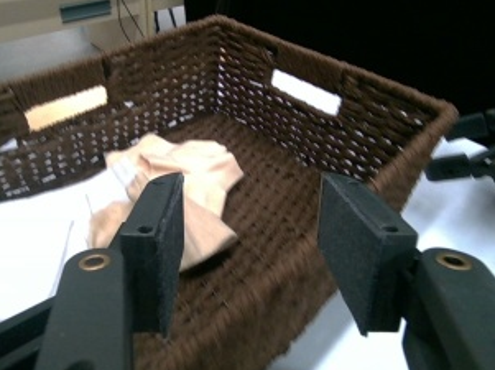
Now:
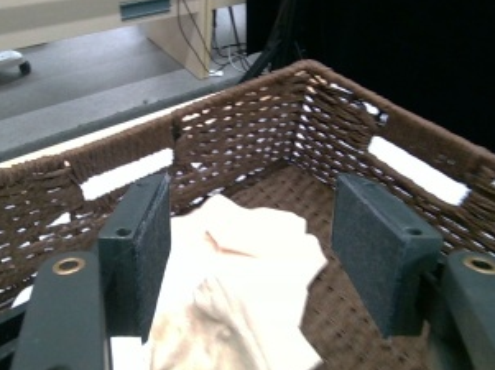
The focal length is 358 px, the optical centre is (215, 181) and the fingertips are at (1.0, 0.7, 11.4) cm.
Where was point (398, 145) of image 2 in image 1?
[290, 73]
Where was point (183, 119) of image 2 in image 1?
[112, 59]
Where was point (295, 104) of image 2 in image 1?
[211, 55]
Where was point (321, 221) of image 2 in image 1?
[241, 150]
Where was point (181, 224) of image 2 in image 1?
[120, 157]
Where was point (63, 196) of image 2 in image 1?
[9, 121]
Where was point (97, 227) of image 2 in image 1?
[43, 155]
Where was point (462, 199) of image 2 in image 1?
[338, 108]
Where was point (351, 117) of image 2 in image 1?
[254, 58]
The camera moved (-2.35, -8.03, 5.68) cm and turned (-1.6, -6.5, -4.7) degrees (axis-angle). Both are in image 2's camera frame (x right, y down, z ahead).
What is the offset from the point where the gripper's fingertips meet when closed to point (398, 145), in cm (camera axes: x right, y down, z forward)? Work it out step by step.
Match in image 1: (290, 73)
Lens distortion: small
Corrected for the turn = (290, 73) rotated by (1.6, 6.5, 4.7) degrees = (344, 67)
Shift in y = 67 - 145 = -78 px
Pixels from centre = 67 - 181 = -114 px
Depth = (focal length * move down - pixels from centre * move ahead) / shift = (358 * (-8.03) - (-114) * 5.68) / (-78) = (-2874.74 - (-647.52)) / (-78) = -2227.22 / (-78) = 28.6 cm
Right of the camera = (x - centre x) * depth / focal length = (398 - 215) * 28.6 / 358 = 14.6 cm
Down from the camera = (y - centre y) * depth / focal length = (145 - 181) * 28.6 / 358 = -2.9 cm
From the fingertips = (right, down, depth) - fingertips = (14.6, -2.9, 28.6) - (1.0, 0.7, 11.4) = (13.6, -3.6, 17.2) cm
Would the fingertips close on that exact spot? no
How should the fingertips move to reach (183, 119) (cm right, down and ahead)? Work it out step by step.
Match in image 1: (112, 59)
Lens distortion: small
Corrected for the turn = (112, 59) rotated by (1.6, 6.5, 4.7) degrees = (164, 45)
Shift in y = 45 - 119 = -74 px
Pixels from centre = 45 - 181 = -136 px
Depth = (focal length * move down - pixels from centre * move ahead) / shift = (358 * (-8.03) - (-136) * 5.68) / (-74) = (-2874.74 - (-772.48)) / (-74) = -2102.26 / (-74) = 28.4 cm
Right of the camera = (x - centre x) * depth / focal length = (183 - 215) * 28.4 / 358 = -2.5 cm
Down from the camera = (y - centre y) * depth / focal length = (119 - 181) * 28.4 / 358 = -4.9 cm
From the fingertips = (right, down, depth) - fingertips = (-2.5, -4.9, 28.4) - (1.0, 0.7, 11.4) = (-3.5, -5.6, 17.0) cm
Would the fingertips close on that exact spot? no
